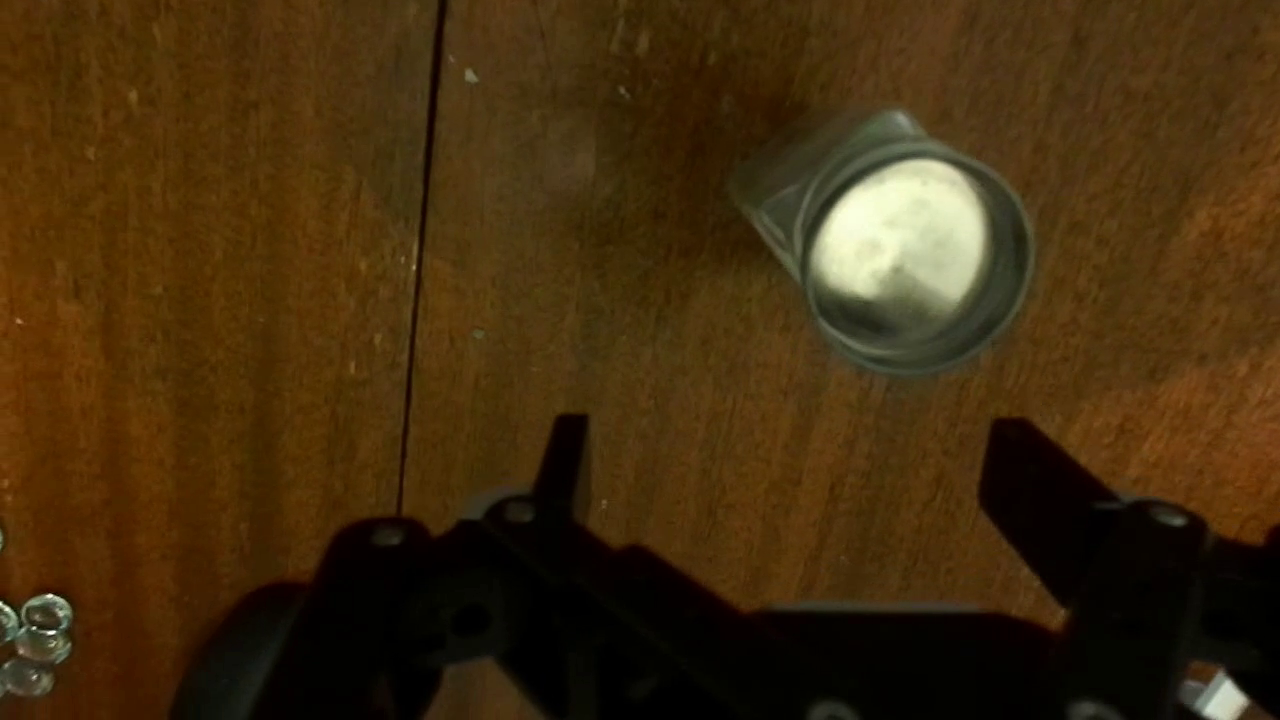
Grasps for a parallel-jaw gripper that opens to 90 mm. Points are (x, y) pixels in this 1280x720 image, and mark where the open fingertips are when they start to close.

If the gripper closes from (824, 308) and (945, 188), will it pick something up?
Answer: No

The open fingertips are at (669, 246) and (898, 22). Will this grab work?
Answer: No

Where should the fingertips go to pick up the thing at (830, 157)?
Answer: [[794, 361], [968, 96]]

